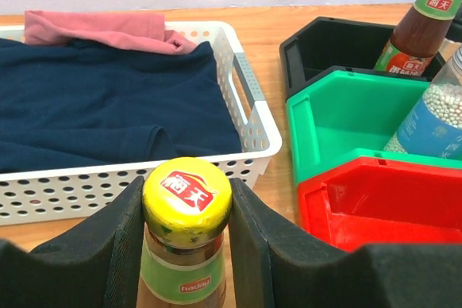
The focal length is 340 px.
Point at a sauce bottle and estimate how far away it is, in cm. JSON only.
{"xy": [418, 35], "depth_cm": 37.5}
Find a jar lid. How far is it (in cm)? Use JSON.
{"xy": [186, 186], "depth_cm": 12.2}
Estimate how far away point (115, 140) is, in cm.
26.9
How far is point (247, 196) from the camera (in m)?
0.12
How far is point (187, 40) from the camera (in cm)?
40.4
